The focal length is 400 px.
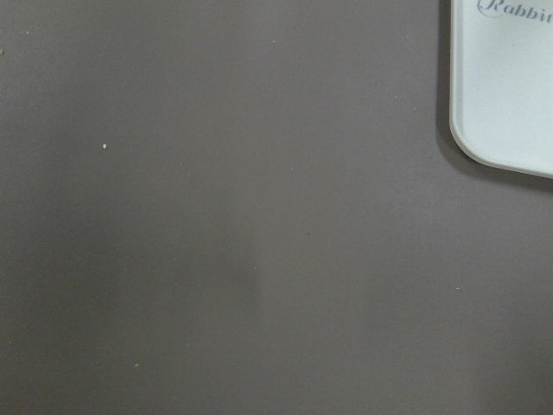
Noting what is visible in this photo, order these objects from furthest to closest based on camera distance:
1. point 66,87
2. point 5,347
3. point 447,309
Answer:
point 66,87 → point 447,309 → point 5,347

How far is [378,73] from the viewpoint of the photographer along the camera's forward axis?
33.3 cm

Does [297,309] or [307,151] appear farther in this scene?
[307,151]

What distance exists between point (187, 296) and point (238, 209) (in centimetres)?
6.8

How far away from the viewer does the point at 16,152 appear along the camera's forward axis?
0.278 meters

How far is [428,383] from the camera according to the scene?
0.844 ft

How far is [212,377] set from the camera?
0.805ft

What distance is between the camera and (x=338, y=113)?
31.6cm

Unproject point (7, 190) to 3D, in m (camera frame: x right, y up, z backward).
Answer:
(-0.181, 0.013, -0.269)

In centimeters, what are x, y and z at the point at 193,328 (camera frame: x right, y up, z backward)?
(-5.3, -7.5, -25.3)

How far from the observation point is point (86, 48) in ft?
1.021

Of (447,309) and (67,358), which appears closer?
(67,358)

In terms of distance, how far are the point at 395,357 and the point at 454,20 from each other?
0.935ft

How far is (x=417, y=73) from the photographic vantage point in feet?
1.107

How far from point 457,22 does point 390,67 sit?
0.271 ft

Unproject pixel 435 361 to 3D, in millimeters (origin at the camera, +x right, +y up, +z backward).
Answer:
(104, -99, -262)

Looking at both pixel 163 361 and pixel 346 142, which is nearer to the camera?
pixel 163 361

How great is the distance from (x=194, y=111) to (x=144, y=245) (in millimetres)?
108

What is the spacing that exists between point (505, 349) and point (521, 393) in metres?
0.028

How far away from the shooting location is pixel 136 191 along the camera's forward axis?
0.913ft

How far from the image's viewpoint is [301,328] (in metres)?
0.260

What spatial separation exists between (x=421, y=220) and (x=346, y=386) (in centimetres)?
12.7

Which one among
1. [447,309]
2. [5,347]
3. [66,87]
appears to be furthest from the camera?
[66,87]
